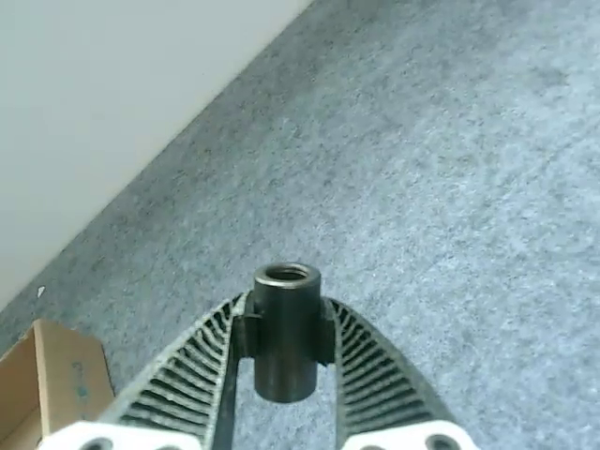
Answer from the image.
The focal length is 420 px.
[INFO] pixel (144, 50) ↔ pixel (42, 113) distance (meters): 0.104
[INFO] pixel (3, 263) ↔ pixel (175, 280) distance (meters): 0.228
[INFO] pixel (518, 217) ↔ pixel (466, 348) distance (meters): 0.069
